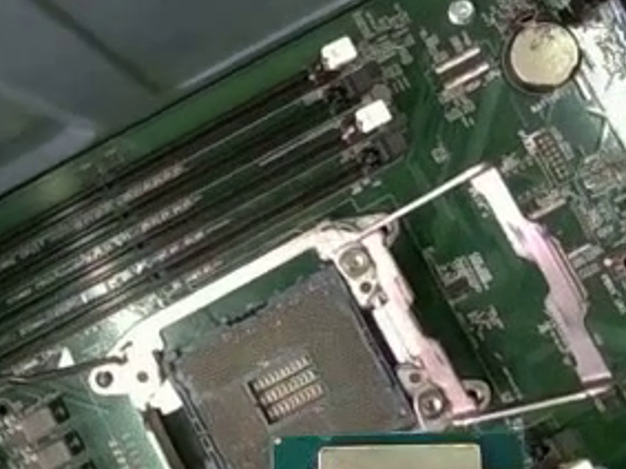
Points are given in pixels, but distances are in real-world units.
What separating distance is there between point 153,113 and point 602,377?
0.148 m

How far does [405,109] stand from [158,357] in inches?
4.09

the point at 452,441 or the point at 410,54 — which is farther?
the point at 410,54

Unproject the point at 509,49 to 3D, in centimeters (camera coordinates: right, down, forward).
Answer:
(5.8, -5.5, 25.6)

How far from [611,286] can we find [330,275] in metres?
0.083

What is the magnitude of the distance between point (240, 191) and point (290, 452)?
11.7 cm

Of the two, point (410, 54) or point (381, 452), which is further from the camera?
point (410, 54)

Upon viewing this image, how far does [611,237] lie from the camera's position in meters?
0.258

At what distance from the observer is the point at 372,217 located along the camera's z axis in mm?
261

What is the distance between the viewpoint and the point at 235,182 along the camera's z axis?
0.864 feet

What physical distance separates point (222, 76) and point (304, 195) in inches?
1.76

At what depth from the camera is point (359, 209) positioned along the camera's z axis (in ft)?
0.860

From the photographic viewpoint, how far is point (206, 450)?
0.858 ft

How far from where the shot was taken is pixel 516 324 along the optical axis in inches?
10.21

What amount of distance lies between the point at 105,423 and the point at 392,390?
8.6cm

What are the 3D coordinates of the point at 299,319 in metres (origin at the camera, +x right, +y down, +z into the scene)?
(-0.004, 0.025, 0.260)

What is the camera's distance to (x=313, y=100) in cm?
26.1

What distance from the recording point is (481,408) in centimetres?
25.3

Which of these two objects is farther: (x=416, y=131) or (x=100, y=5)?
(x=416, y=131)

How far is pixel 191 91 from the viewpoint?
26.5cm

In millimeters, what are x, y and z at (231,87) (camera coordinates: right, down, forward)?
(-25, -45, 265)
